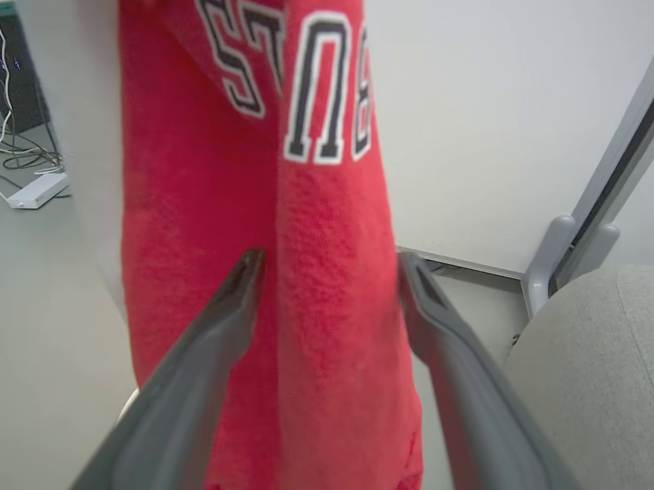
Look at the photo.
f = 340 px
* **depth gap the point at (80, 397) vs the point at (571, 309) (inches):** 7.6
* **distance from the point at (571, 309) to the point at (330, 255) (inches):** 16.6
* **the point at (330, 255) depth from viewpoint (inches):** 3.3
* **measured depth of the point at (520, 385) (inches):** 17.0
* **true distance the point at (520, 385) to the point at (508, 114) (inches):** 17.0
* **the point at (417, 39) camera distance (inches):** 20.9
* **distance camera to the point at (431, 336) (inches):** 2.9
